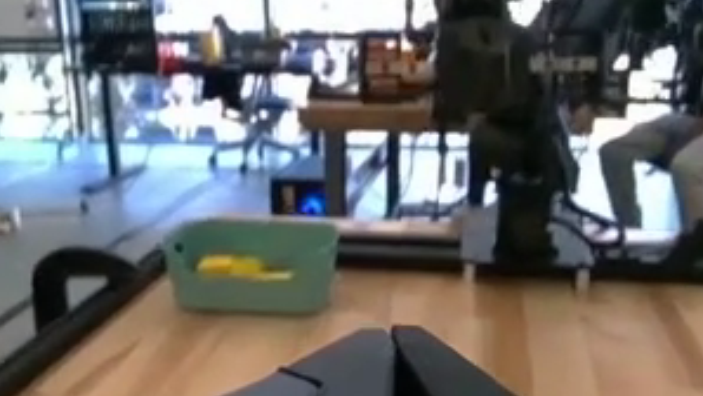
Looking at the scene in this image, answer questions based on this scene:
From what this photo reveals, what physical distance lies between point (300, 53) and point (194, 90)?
76.3 centimetres

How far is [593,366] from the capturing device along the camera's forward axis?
57.5 centimetres

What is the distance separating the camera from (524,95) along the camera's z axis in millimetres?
580

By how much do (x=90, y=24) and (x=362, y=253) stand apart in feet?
13.95

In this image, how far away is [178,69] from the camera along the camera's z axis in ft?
14.71

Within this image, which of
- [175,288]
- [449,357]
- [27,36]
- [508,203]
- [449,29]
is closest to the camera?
[449,357]

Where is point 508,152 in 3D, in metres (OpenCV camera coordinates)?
(0.146, -0.042, 0.729)

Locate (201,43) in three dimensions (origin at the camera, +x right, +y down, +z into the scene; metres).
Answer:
(-0.887, -0.905, 4.495)

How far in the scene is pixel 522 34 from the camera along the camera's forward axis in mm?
565

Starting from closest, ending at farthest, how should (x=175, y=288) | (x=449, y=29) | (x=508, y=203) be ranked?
(x=449, y=29) < (x=175, y=288) < (x=508, y=203)

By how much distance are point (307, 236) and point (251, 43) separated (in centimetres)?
390.4

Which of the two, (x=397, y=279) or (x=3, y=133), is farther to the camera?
(x=3, y=133)

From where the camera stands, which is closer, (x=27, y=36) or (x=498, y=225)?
(x=498, y=225)

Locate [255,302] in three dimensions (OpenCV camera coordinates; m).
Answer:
(-0.085, 0.093, 0.669)

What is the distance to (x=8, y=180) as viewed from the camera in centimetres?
477.3

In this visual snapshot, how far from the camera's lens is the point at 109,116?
4.72 meters

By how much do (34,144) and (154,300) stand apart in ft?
14.97

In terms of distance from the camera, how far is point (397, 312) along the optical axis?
2.213ft

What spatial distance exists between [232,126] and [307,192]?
2093mm

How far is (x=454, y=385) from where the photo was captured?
0.08 meters

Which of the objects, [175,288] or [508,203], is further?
[508,203]

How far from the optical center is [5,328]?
2787mm

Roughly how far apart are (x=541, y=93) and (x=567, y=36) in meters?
0.05
